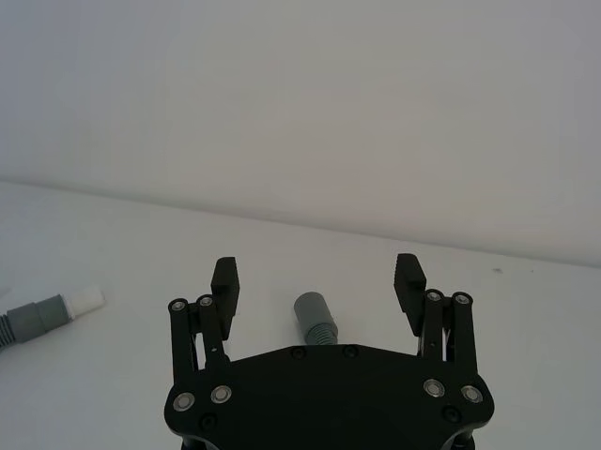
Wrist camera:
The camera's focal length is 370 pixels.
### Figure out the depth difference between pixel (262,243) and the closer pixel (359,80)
2.6 in.

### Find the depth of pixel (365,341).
12.8 in.

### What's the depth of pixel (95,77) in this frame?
16.9 in.

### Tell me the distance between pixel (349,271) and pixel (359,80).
7.9 in.

